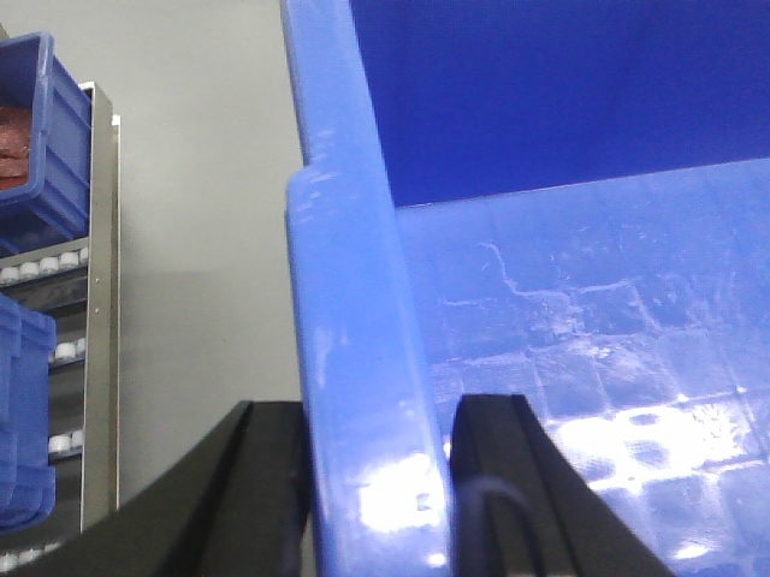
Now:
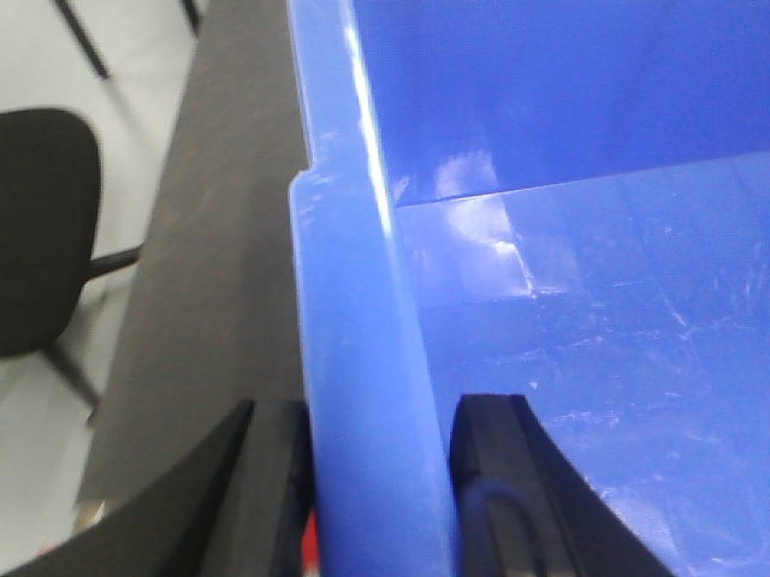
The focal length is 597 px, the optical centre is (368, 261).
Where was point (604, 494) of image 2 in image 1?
hidden
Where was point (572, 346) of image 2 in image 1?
[550, 348]
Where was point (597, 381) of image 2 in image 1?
[575, 383]
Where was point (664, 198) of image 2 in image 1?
[638, 202]
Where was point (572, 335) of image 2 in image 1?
[550, 337]
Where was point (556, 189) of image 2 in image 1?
[534, 191]
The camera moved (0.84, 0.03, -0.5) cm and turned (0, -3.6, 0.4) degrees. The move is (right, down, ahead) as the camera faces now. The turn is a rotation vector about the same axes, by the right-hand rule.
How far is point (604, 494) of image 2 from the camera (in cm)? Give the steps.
Match in image 1: hidden, so can't triangulate
Depth ≈ 24.8 cm
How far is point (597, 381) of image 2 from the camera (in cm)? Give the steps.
Match in image 1: (575, 383)
Lens distortion: small
Without the rotation = (575, 383) rotated by (0, 3.6, -0.4) degrees = (619, 384)
Parallax in x = 619 - 597 = 22 px
Pixels from centre = 619 - 368 = 251 px
Depth = (focal length × move right - pixels from centre × move ahead) / parallax = (597 × 0.84 - 251 × (-0.5)) / 22 = (501.48 - (-125.5)) / 22 = 626.98 / 22 = 28.5 cm
